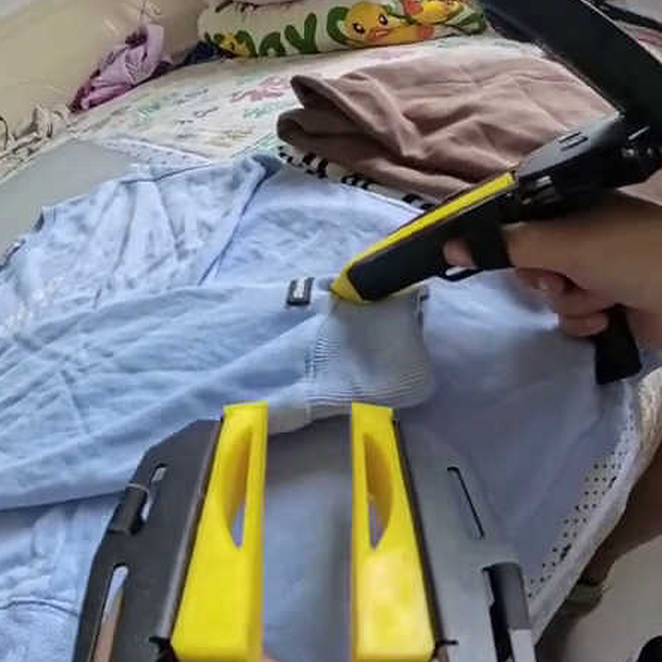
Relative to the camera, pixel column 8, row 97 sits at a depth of 49.8 inches.
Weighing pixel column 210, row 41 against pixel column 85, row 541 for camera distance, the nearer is pixel column 85, row 541.
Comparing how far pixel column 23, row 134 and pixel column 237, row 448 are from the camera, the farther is pixel column 23, row 134.
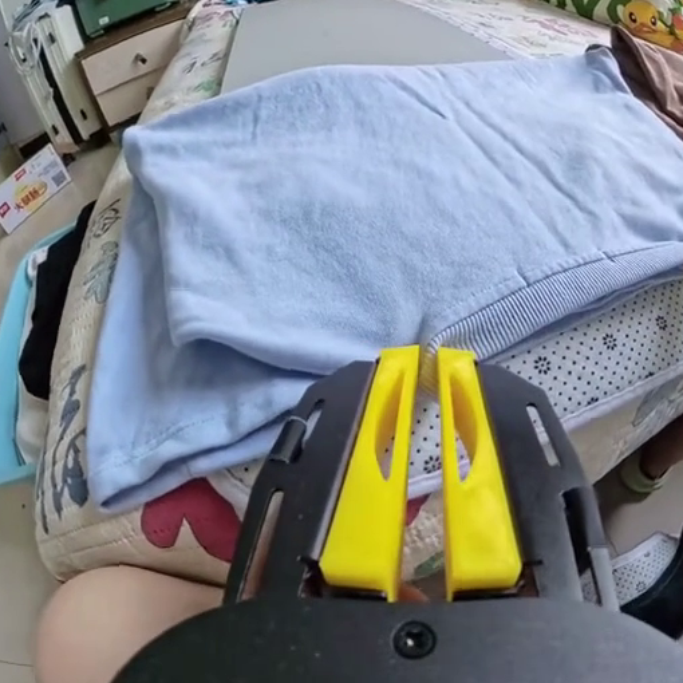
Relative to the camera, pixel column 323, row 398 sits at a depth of 4.0 inches.
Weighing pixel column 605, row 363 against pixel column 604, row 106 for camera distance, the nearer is pixel column 605, row 363.
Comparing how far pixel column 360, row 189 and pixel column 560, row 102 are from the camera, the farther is pixel column 560, row 102.
